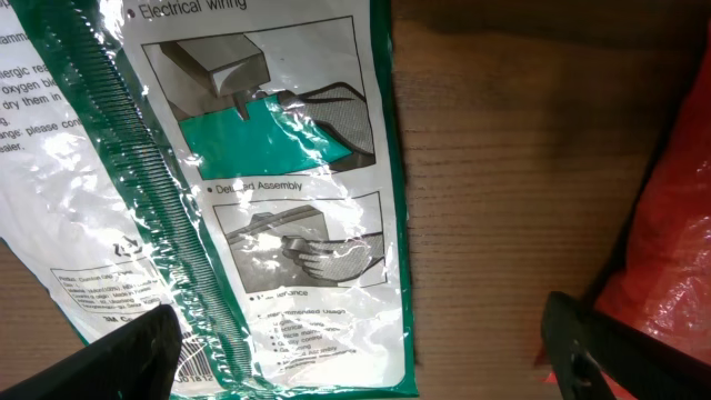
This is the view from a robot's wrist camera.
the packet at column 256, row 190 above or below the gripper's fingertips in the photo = above
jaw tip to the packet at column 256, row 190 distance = 0.048m
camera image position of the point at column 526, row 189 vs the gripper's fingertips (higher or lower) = higher
